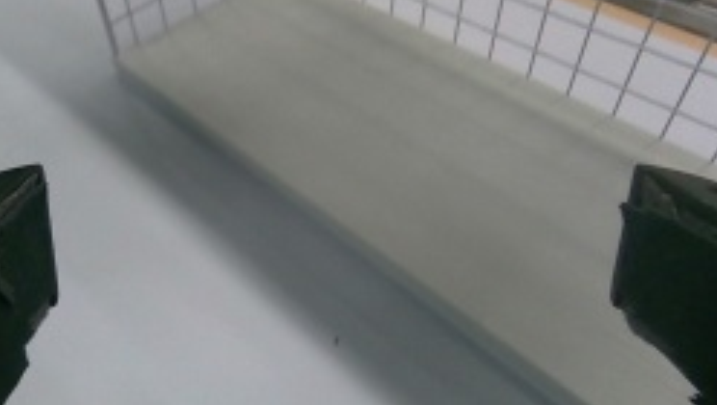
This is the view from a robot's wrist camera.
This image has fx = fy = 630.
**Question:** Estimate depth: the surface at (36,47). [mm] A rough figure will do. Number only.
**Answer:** 418

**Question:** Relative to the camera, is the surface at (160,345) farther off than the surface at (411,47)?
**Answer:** no

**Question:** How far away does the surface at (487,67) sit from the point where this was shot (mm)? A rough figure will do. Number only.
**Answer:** 377

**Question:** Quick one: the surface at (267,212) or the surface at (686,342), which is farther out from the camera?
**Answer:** surface at (267,212)

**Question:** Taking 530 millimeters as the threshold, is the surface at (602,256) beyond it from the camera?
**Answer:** no

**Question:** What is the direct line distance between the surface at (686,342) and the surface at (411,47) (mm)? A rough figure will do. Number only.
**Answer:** 325

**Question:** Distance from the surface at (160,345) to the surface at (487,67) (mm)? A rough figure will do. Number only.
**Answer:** 239

